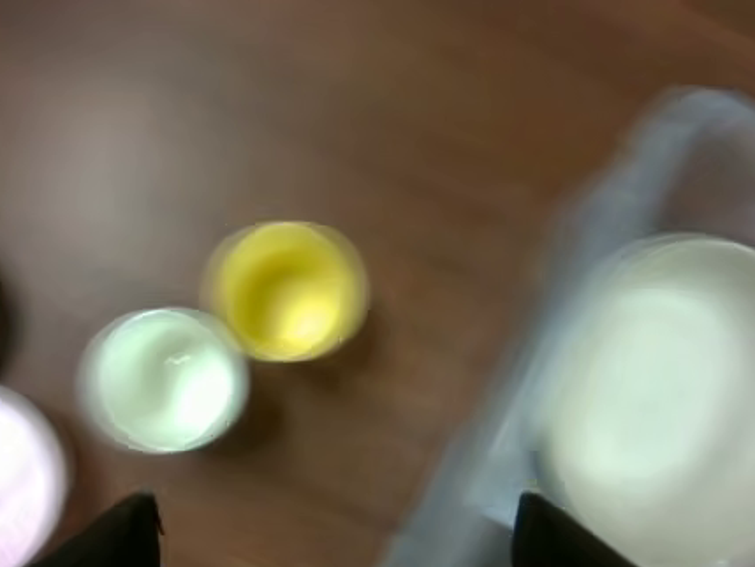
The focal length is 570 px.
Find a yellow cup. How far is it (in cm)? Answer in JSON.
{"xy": [287, 289], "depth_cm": 39.4}
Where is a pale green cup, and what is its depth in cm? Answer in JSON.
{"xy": [166, 381], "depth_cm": 38.1}
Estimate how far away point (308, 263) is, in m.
0.38
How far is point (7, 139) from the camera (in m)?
0.39
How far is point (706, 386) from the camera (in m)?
0.39
